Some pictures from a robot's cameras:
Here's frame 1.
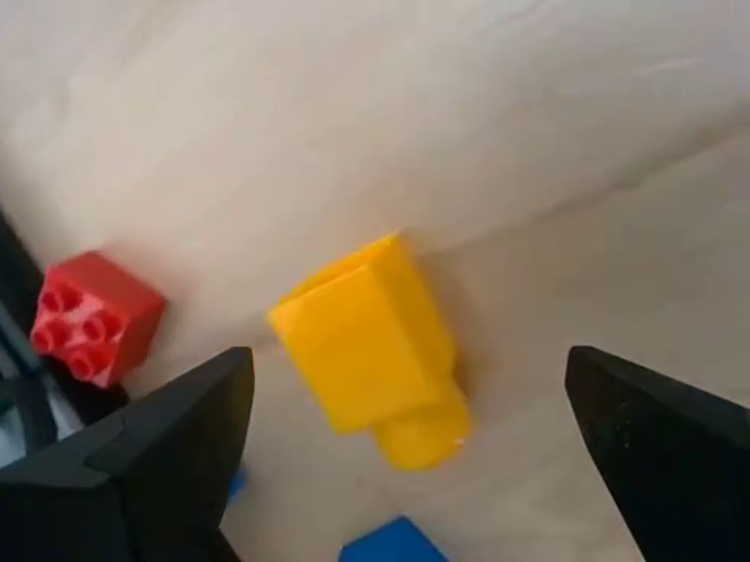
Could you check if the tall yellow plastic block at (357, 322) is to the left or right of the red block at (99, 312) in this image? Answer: right
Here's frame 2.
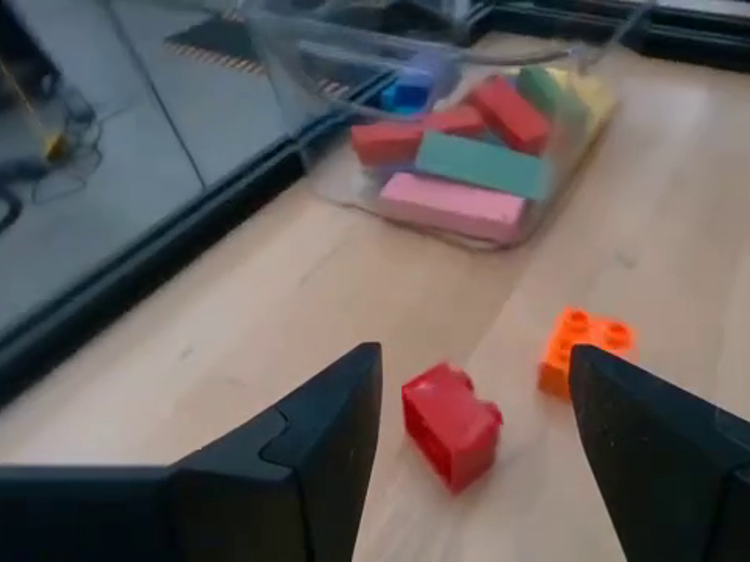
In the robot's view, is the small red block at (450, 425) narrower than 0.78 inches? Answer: no
